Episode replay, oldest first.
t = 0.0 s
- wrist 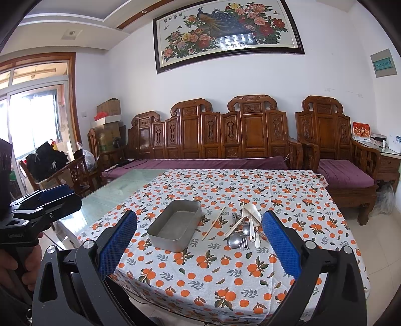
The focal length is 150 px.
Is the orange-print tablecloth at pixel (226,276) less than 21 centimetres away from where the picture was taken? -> No
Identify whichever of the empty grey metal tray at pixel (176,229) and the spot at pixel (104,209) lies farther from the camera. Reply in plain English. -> From the camera's viewpoint, the farther of the empty grey metal tray at pixel (176,229) and the spot at pixel (104,209) is the spot at pixel (104,209).
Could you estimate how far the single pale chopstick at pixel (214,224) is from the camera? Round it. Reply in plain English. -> The single pale chopstick at pixel (214,224) appears at a camera distance of 51 centimetres.
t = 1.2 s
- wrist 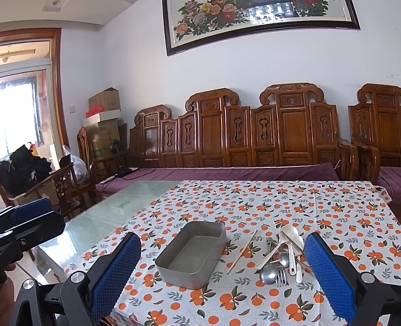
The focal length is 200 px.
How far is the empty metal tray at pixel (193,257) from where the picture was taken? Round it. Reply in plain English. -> The picture puts the empty metal tray at pixel (193,257) at a depth of 50 centimetres.
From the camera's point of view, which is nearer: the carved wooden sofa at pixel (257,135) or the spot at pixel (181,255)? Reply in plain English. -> Between the spot at pixel (181,255) and the carved wooden sofa at pixel (257,135), the nearer to the camera turns out to be the spot at pixel (181,255).
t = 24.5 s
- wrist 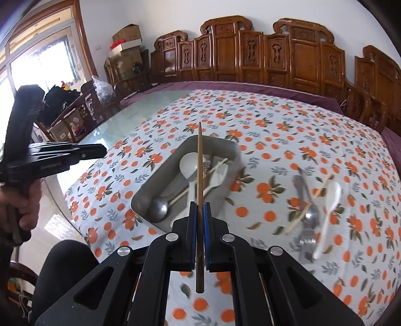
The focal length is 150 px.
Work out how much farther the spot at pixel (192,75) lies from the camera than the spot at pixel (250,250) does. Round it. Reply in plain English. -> Subtracting the depth of the spot at pixel (250,250) from that of the spot at pixel (192,75) gives 135 centimetres.
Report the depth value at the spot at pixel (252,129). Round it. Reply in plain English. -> In this image, the depth of the spot at pixel (252,129) is roughly 41 centimetres.
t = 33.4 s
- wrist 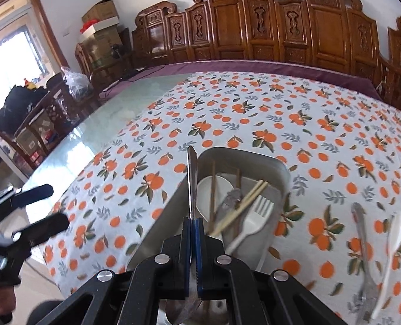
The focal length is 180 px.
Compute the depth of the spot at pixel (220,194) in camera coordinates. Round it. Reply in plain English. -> The spot at pixel (220,194) appears at a camera distance of 24 centimetres.
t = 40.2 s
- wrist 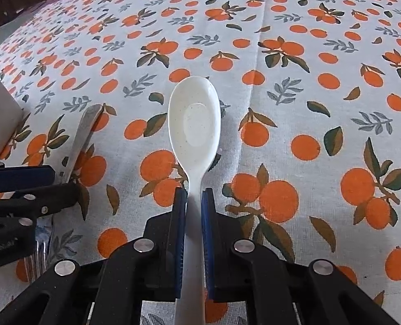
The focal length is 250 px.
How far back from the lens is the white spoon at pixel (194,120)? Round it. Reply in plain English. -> The white spoon at pixel (194,120) sits 15 centimetres from the camera.
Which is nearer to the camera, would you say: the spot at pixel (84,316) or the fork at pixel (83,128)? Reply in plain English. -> Out of the spot at pixel (84,316) and the fork at pixel (83,128), closest to the camera is the spot at pixel (84,316).
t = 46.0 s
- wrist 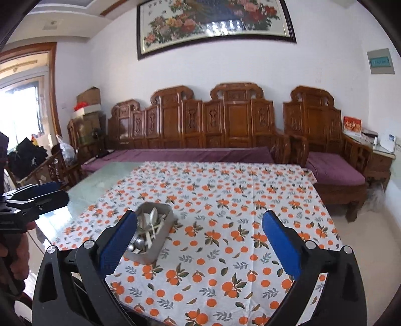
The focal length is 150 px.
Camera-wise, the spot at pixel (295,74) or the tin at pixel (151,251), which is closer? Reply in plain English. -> In the depth comparison of the spot at pixel (295,74) and the tin at pixel (151,251), the closer one is the tin at pixel (151,251).
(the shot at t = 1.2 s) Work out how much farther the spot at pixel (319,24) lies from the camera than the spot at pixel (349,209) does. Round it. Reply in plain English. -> Along the viewing axis, the spot at pixel (319,24) lies beyond the spot at pixel (349,209) by 60 centimetres.
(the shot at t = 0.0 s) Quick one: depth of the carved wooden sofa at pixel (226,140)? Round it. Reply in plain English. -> Measured from the camera, the carved wooden sofa at pixel (226,140) is 160 centimetres away.
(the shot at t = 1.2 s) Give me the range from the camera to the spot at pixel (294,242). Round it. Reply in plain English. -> The distance between the lens and the spot at pixel (294,242) is 45 centimetres.
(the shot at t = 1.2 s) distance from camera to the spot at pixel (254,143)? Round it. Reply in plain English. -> The spot at pixel (254,143) appears at a camera distance of 160 centimetres.
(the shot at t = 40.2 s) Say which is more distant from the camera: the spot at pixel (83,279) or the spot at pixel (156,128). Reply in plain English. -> Checking the spot at pixel (83,279) against the spot at pixel (156,128), the farther from the camera turns out to be the spot at pixel (156,128).
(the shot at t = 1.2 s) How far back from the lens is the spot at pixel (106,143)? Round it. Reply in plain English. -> The distance from the camera to the spot at pixel (106,143) is 211 centimetres.
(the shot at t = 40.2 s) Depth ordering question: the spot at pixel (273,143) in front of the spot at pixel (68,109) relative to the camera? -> Yes
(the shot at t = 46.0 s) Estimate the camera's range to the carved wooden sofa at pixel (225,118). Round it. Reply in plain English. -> The estimated depth of the carved wooden sofa at pixel (225,118) from the camera is 144 centimetres.
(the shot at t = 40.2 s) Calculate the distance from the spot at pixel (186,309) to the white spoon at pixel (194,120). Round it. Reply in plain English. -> The Euclidean distance from the spot at pixel (186,309) to the white spoon at pixel (194,120) measures 11 centimetres.
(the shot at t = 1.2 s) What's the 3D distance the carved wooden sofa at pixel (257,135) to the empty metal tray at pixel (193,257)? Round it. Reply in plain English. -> Between the carved wooden sofa at pixel (257,135) and the empty metal tray at pixel (193,257), the distance is 128 centimetres.
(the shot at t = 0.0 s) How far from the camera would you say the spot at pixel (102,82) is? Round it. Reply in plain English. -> The distance from the camera to the spot at pixel (102,82) is 199 centimetres.
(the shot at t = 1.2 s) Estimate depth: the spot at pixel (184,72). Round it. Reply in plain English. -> The spot at pixel (184,72) lies at roughly 186 centimetres from the camera.
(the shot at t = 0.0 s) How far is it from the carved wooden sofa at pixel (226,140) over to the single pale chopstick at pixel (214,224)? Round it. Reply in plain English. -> The real-world distance between the carved wooden sofa at pixel (226,140) and the single pale chopstick at pixel (214,224) is approximately 122 centimetres.
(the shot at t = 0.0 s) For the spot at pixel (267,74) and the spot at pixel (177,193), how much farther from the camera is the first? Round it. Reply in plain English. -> From the viewpoint, the spot at pixel (267,74) is farther than the spot at pixel (177,193) by approximately 53 centimetres.
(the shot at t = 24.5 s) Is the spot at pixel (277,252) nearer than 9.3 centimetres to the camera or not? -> Yes
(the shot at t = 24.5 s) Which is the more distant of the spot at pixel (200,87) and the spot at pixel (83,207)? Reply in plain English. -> Seen from the camera, of the spot at pixel (200,87) and the spot at pixel (83,207) the further one is the spot at pixel (200,87).
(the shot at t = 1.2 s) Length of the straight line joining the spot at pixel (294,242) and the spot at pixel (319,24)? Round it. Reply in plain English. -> The straight-line distance between the spot at pixel (294,242) and the spot at pixel (319,24) is 169 centimetres.
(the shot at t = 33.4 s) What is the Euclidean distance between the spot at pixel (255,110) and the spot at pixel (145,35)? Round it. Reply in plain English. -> The vector from the spot at pixel (255,110) to the spot at pixel (145,35) has a length of 169 centimetres.
